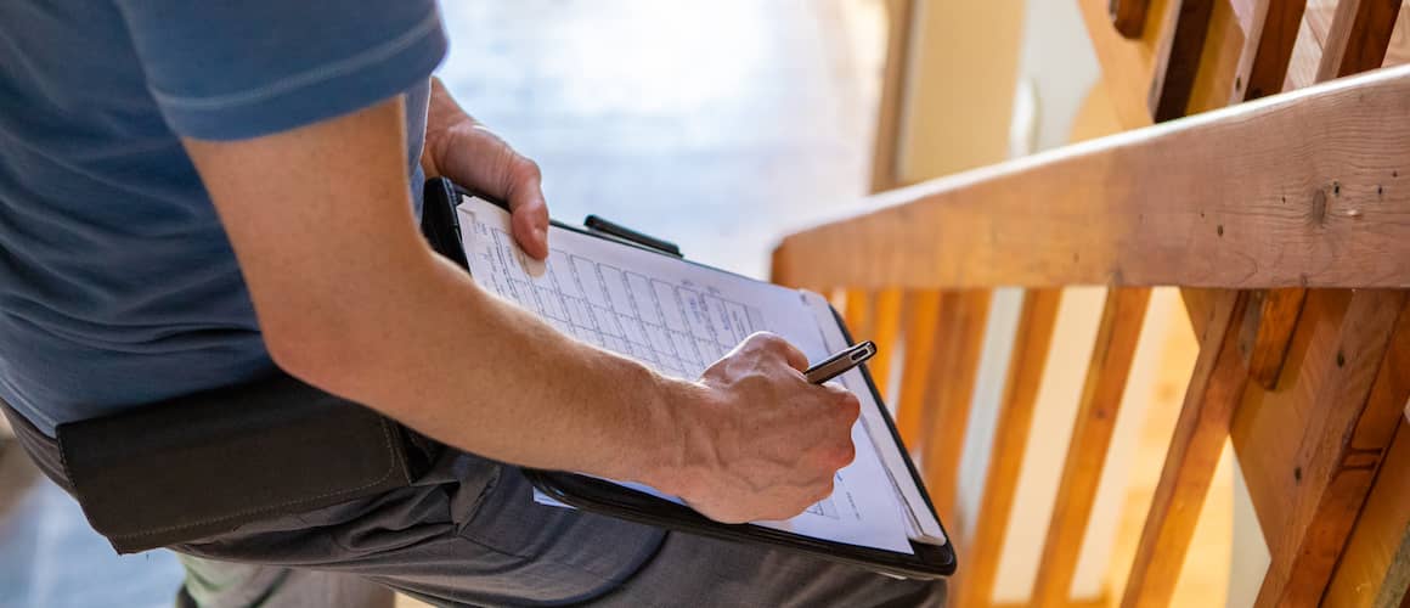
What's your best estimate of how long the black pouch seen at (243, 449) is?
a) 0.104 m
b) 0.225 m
b
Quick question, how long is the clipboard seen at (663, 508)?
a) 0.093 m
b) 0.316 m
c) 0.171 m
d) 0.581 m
b
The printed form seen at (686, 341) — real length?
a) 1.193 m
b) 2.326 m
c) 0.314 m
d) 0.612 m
c
